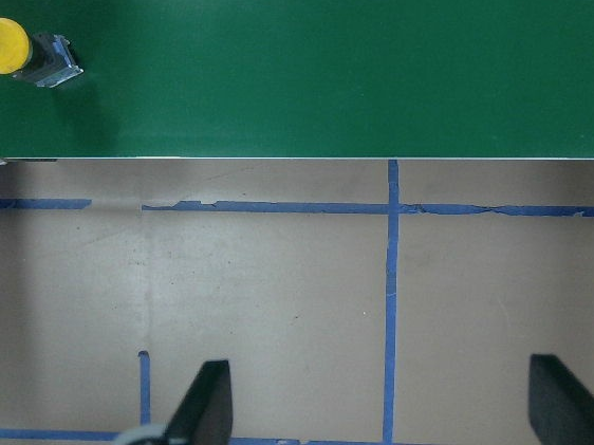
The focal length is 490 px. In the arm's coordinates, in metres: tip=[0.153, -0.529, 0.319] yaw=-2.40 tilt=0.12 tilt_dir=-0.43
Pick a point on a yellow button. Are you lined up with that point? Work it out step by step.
Yellow button: at (15, 45)
Spot straight below the gripper: (369, 257)
Offset right in the picture: about -0.252 m
Offset up in the picture: about 0.169 m
Picture right, in the arm's axes = (cos(yaw), sin(yaw)) = (cos(-2.40), sin(-2.40)) = (-0.737, -0.675)
Picture up, in the arm's axes = (-sin(yaw), cos(yaw)) = (0.675, -0.737)
Move = offset right * picture right + offset up * picture up = -0.252 * (-0.737, -0.675) + 0.169 * (0.675, -0.737) = (0.300, 0.046) m
Target = tip + move = (0.153, -0.529) + (0.300, 0.046) = (0.453, -0.483) m
Distance to move = sqrt(0.300^2 + 0.046^2) = 0.304 m
Lined up (within 0.02 m)? 0.304 >= 0.02, so no
